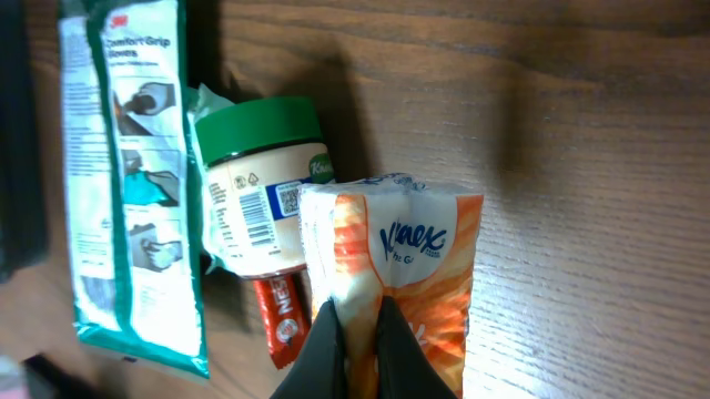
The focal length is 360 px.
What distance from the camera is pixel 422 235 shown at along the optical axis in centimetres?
9.0

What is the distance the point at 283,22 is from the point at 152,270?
7.42 inches

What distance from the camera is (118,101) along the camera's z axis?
0.782 ft

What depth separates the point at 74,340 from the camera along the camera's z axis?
0.445 metres

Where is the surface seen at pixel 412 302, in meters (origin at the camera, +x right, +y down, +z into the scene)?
(0.016, 0.027, 0.093)

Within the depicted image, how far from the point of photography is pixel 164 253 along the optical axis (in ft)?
0.795

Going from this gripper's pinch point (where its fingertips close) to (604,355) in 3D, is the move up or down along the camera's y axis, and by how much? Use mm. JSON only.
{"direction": "down", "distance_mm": 37}

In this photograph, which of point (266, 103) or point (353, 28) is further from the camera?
point (353, 28)

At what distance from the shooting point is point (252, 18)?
22.8 cm

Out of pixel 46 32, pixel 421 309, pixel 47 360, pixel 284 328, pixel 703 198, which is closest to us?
pixel 421 309

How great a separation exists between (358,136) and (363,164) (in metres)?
0.016

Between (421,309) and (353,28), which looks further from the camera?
(353,28)

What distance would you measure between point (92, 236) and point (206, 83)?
0.147 metres

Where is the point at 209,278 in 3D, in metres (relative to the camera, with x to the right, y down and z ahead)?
(-0.117, 0.066, 0.294)

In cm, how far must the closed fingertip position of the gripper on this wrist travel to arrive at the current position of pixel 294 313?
15.2

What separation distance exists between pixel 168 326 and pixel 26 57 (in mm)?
344

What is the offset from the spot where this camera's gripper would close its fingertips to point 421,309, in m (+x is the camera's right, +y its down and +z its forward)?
(0.018, -0.005, 0.000)

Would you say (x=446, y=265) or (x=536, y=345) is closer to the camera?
(x=446, y=265)

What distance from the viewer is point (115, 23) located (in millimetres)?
229

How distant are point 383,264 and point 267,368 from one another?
23.7 centimetres

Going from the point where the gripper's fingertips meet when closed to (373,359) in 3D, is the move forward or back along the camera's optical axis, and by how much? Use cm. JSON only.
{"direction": "back", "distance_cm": 2.3}

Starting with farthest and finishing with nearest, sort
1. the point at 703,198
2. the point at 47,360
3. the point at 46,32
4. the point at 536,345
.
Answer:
the point at 47,360 → the point at 46,32 → the point at 536,345 → the point at 703,198

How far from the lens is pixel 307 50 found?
0.212 metres

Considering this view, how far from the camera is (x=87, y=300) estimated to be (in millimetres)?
285

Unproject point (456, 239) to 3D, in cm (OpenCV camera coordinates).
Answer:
(2.8, 1.1, 9.5)

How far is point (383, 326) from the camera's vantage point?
0.076 m

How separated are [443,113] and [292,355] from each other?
0.175 meters
